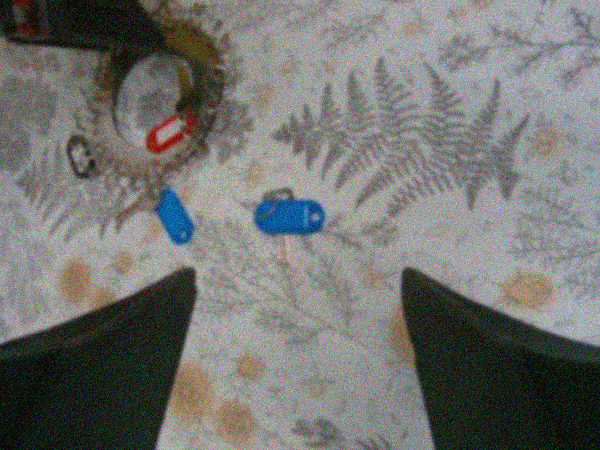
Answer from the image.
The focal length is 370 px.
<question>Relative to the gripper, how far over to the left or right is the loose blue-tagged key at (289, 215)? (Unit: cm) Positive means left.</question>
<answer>0.6</answer>
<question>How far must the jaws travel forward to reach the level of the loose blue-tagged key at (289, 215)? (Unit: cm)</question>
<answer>8.2</answer>
